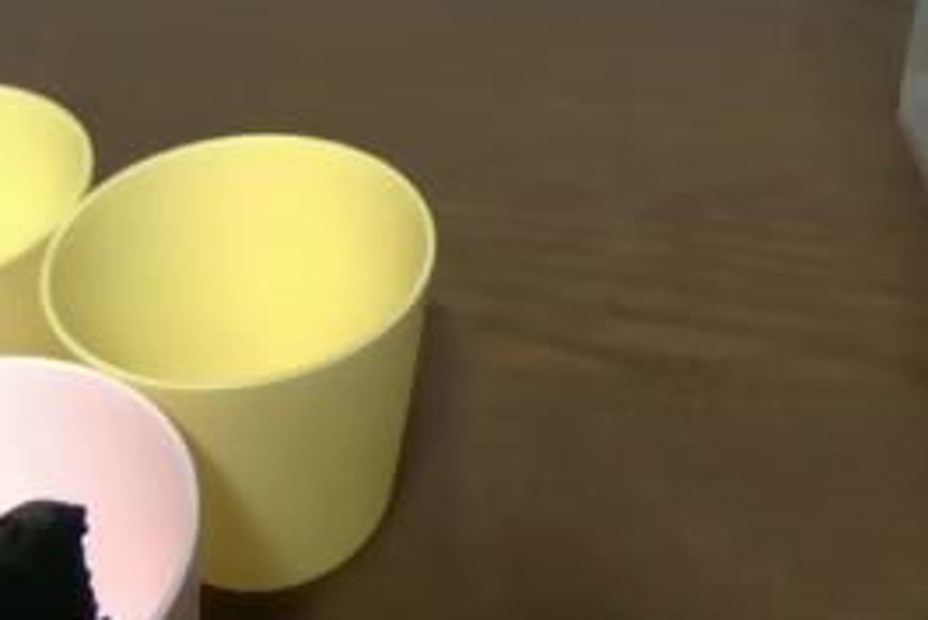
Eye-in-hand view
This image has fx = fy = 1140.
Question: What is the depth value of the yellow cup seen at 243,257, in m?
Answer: About 0.274 m

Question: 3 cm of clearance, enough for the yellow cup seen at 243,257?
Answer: No

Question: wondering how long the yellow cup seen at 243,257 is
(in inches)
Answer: About 3.7 in

